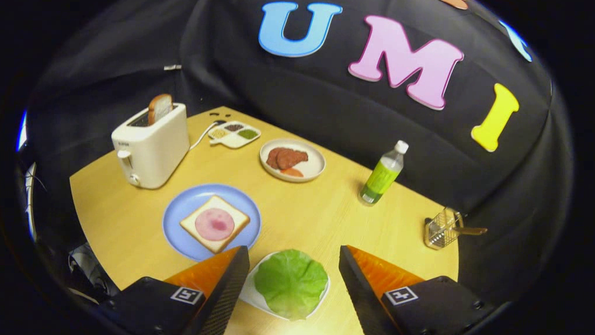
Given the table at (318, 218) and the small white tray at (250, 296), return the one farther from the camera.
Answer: The table is the more distant one.
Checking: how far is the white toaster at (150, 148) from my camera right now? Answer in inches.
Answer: Its depth is about 12.3 inches.
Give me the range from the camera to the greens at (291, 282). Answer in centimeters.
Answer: Around 26.5 centimeters.
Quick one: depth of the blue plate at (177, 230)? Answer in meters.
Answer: The blue plate at (177, 230) sits about 0.296 meters away.
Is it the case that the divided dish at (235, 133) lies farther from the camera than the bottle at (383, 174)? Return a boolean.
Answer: True
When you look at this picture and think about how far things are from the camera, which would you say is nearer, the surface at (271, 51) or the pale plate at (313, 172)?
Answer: The pale plate at (313, 172) is closest.
